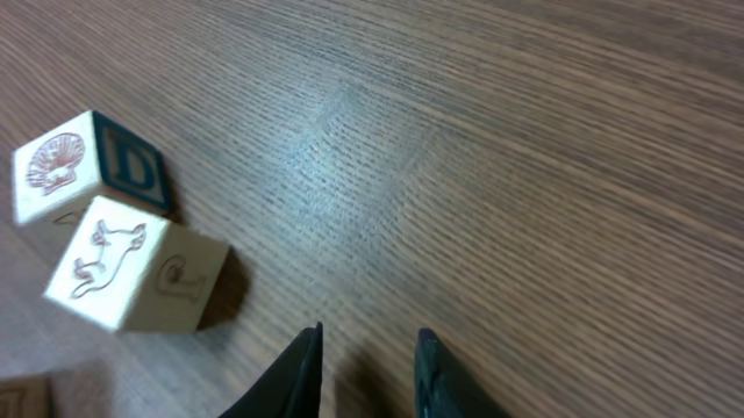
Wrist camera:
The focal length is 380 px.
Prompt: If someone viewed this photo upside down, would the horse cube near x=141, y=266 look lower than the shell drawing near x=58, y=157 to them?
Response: no

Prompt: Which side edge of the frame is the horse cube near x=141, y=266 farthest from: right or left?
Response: right

